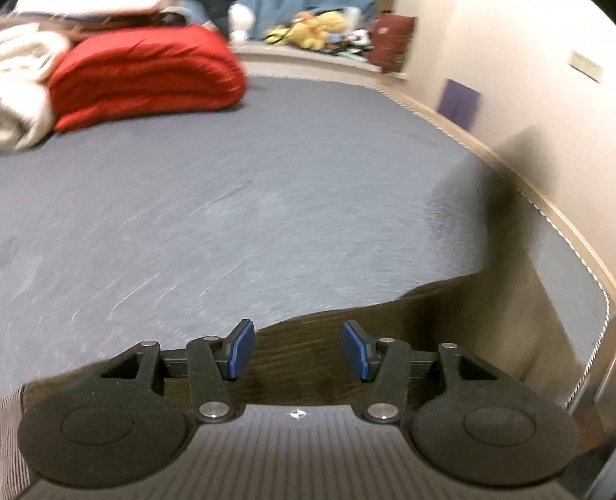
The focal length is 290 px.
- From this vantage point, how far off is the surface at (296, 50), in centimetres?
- 110.1 cm
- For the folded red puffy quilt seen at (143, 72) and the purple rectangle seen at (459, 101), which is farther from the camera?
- the purple rectangle
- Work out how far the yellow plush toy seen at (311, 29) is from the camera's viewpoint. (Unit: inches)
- 45.8 in
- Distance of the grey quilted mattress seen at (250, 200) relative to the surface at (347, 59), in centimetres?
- 126.0 cm
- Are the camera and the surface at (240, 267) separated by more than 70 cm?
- no
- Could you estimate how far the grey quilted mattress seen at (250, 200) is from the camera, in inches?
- 17.1 in
